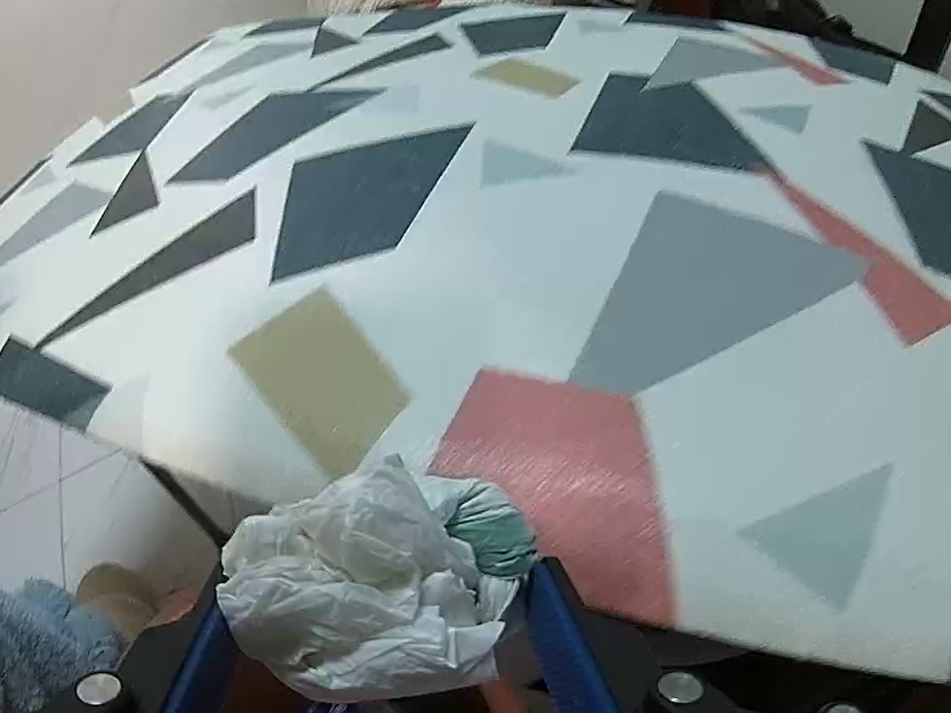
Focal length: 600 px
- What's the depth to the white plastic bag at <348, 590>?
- 0.101 m
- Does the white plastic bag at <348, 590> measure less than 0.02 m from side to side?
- no
